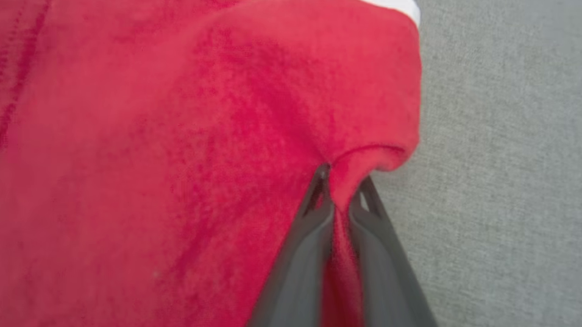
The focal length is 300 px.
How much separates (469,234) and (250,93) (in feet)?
0.392

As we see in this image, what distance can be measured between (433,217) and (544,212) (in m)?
0.059

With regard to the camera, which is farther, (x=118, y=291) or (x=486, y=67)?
(x=486, y=67)

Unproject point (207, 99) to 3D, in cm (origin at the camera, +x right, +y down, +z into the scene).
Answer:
(-3.7, -2.9, 14.0)

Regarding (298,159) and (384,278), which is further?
(298,159)

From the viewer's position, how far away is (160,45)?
0.152 m

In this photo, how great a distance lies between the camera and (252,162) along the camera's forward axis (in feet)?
0.426

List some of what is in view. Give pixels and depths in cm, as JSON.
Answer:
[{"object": "red garment", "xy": [123, 142], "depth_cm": 13.9}]

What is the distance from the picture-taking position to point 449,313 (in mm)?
124

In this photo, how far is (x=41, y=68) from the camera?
0.153 metres

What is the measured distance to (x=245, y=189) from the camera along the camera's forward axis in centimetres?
12.5

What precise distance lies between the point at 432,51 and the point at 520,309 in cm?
13.8

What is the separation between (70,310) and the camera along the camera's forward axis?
0.117m

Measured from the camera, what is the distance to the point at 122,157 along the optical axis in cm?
13.7

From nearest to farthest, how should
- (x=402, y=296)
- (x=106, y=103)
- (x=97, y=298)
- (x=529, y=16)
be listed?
(x=402, y=296) < (x=97, y=298) < (x=106, y=103) < (x=529, y=16)

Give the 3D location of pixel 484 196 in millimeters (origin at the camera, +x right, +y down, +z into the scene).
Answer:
(94, 17, 137)

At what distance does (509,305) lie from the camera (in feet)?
0.408

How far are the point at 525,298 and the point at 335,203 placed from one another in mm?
113
